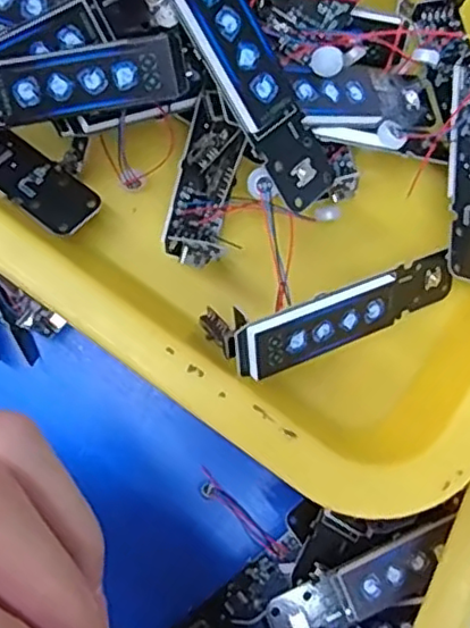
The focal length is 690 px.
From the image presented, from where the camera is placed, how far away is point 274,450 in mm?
187

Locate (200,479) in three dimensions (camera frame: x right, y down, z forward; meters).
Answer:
(-0.014, 0.067, 0.286)

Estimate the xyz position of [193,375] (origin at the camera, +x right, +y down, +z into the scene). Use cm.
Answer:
(-1.1, 1.7, 18.9)

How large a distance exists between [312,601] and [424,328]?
9.9cm

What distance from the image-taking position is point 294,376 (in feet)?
0.71

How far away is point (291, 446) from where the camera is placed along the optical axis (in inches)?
7.36

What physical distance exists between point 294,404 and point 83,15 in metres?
0.13

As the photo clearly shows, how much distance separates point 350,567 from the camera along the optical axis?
9.34 inches

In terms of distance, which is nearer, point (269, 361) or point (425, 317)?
point (269, 361)

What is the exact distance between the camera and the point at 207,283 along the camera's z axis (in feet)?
0.73

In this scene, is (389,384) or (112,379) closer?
(389,384)

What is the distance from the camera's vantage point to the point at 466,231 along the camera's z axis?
0.21 metres

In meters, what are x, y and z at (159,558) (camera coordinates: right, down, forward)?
(-0.030, 0.098, 0.283)

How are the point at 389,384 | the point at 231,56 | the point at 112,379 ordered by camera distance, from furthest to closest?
1. the point at 112,379
2. the point at 389,384
3. the point at 231,56

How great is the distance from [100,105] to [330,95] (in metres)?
0.07

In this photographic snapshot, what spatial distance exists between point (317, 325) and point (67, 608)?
3.92 inches

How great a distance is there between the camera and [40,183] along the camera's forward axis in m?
0.22

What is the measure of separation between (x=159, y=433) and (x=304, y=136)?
0.487 feet

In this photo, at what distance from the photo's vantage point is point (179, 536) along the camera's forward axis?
28.3 centimetres

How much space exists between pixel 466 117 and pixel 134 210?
0.370 ft

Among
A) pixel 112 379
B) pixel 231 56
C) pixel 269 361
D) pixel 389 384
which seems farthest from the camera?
pixel 112 379

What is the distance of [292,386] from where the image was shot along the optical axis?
21.7 centimetres
